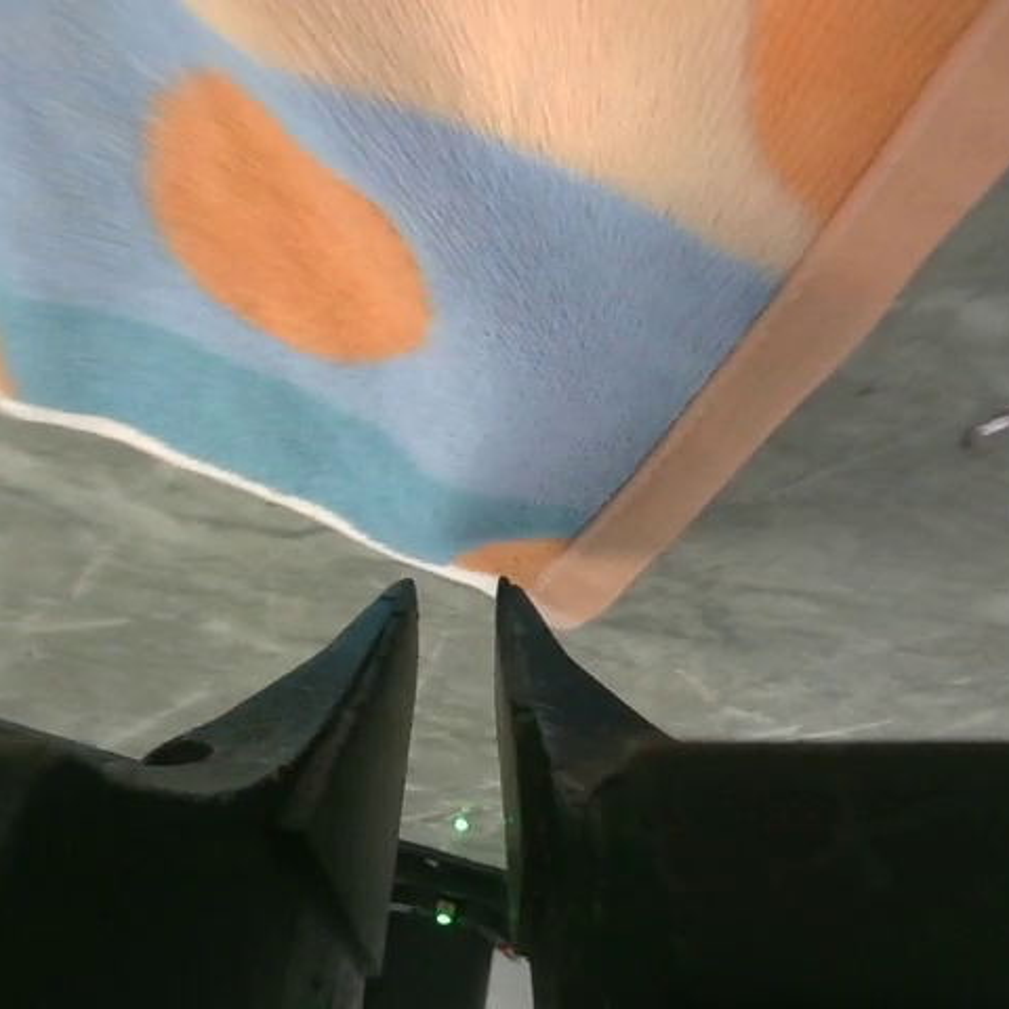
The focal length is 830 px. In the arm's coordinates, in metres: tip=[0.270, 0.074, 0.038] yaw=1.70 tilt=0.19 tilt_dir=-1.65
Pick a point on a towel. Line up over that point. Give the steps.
Towel: at (469, 278)
Spot straight below the gripper: (477, 514)
Offset right in the image ≈ 0.000 m
Offset up in the image ≈ 0.055 m
Image right, in the arm's axes = (cos(yaw), sin(yaw)) = (cos(1.70), sin(1.70)) = (-0.129, 0.992)
Image up, in the arm's axes = (-sin(yaw), cos(yaw)) = (-0.992, -0.129)
Move = offset right * image right + offset up * image up = 0.000 * (-0.129, 0.992) + 0.055 * (-0.992, -0.129) = (-0.055, -0.007) m
Target = tip + move = (0.270, 0.074) + (-0.055, -0.007) = (0.215, 0.067) m
Distance to move = sqrt((-0.055)^2 + (-0.007)^2) = 0.055 m
Lined up already (within 0.02 m)? 0.055 >= 0.02, so no
